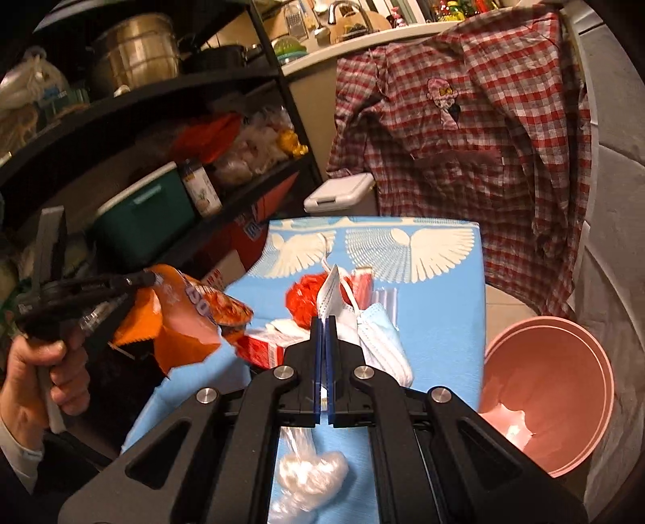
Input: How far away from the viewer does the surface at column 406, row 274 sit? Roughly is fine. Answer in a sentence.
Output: Looking through the camera, the surface at column 406, row 274 is about 403 mm away.
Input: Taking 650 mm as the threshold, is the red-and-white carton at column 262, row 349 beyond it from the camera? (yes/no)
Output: no
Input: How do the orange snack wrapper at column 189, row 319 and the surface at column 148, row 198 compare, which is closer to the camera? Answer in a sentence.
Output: Of the orange snack wrapper at column 189, row 319 and the surface at column 148, row 198, the shallower in depth is the orange snack wrapper at column 189, row 319.
